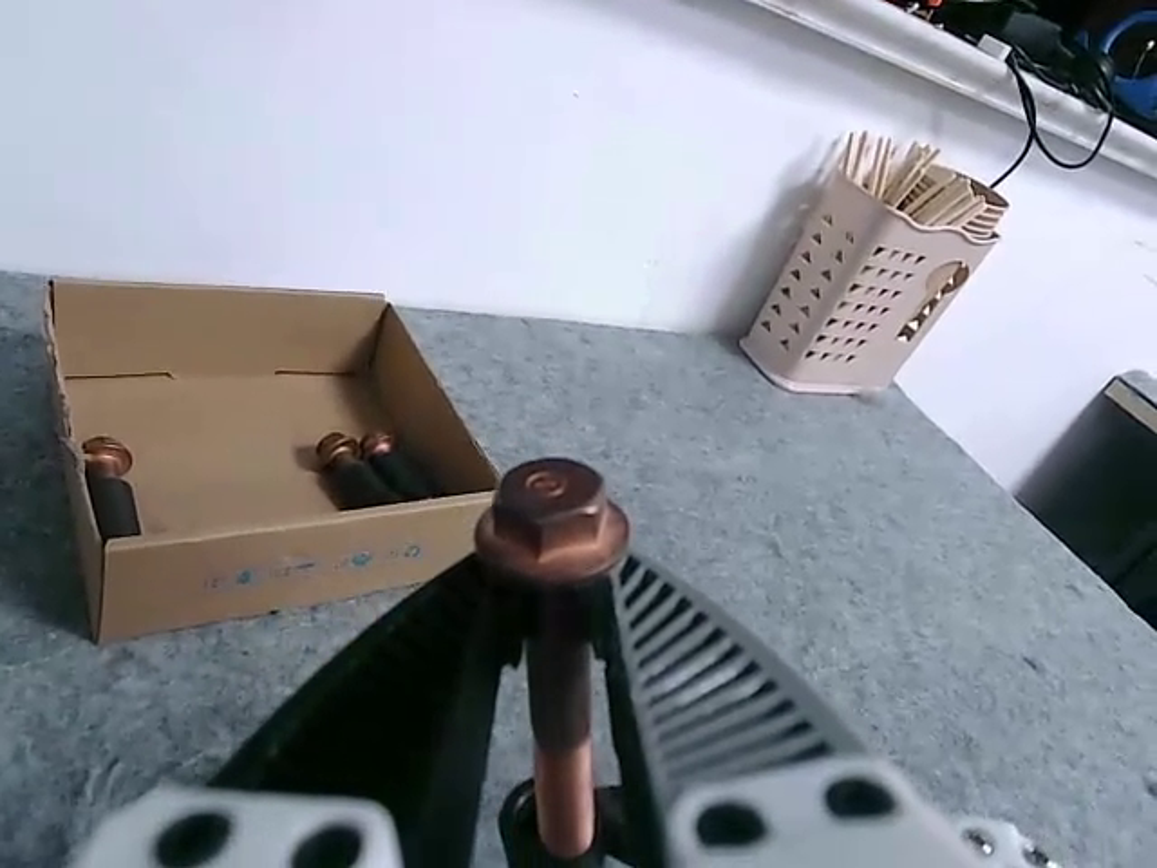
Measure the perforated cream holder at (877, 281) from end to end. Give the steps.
Actual size ≈ 19.3 cm
Endpoints: (786, 387), (938, 162)
Apparent size = √((938 − 786)² + (387 − 162)²) = 272 px
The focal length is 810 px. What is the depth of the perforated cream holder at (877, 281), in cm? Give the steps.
Depth = focal length × actual size ÷ apparent size = 810 × 19.3 ÷ 272 = 57.5 cm
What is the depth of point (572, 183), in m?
0.513
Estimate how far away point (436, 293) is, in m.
0.528
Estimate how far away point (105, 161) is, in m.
0.391
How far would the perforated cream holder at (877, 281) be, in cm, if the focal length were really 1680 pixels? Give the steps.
Depth = focal length × actual size ÷ apparent size = 1680 × 19.3 ÷ 272 = 119.2 cm
